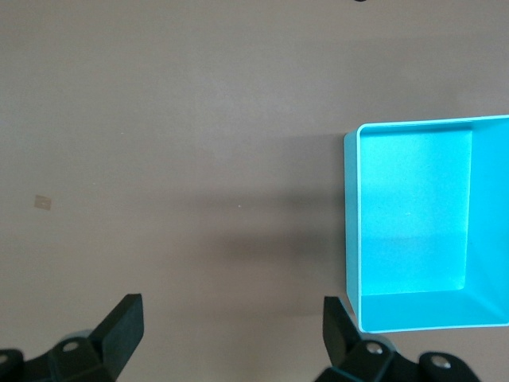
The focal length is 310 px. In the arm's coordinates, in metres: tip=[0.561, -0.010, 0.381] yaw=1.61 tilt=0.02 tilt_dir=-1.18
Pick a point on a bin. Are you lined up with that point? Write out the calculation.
Bin: pixel (351, 231)
Spot straight below the gripper: (251, 199)
Offset right in the image ≈ 0.162 m
Offset up in the image ≈ -0.046 m
Image right, in the arm's axes = (cos(yaw), sin(yaw)) = (cos(1.61), sin(1.61)) = (-0.039, 0.999)
Image up, in the arm's axes = (-sin(yaw), cos(yaw)) = (-0.999, -0.039)
Move = offset right × image right + offset up × image up = 0.162 × (-0.039, 0.999) + (-0.046) × (-0.999, -0.039) = (0.040, 0.164) m
Goal = tip + move = (0.561, -0.010) + (0.040, 0.164) = (0.601, 0.154) m
Length of the move = √(0.040² + 0.164²) = 0.169 m
Lined up (within 0.02 m)? 0.169 ≥ 0.02, so no
